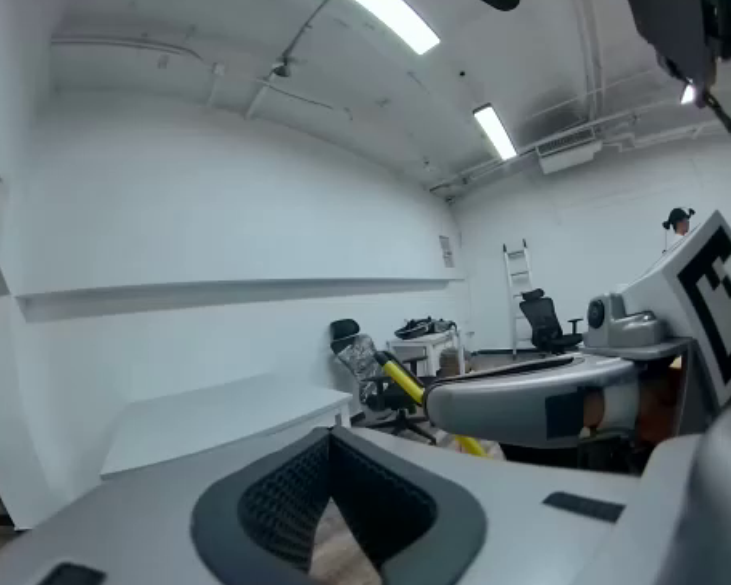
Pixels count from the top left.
Not the pixel distance, the real one: how far is point <295, 159> from point <460, 178>?
A) 8.8 feet
B) 16.6 feet
-> A)
Determine whether point <460, 178> or point <217, 127> is closer to the camera.
A) point <217, 127>
B) point <460, 178>
-> A)
How far from point <217, 127> is point <300, 178>?
A) 4.2 feet
B) 2.9 feet
C) 2.0 feet
-> B)
Would you say point <295, 159> is behind point <499, 229>, depth-wise, from the camera's view?
A) No
B) Yes
-> A)
Give an estimate of the distance between point <262, 199> and point <499, 229>.
A) 31.7 feet
B) 13.1 feet
C) 49.3 feet
D) 20.3 feet
-> B)
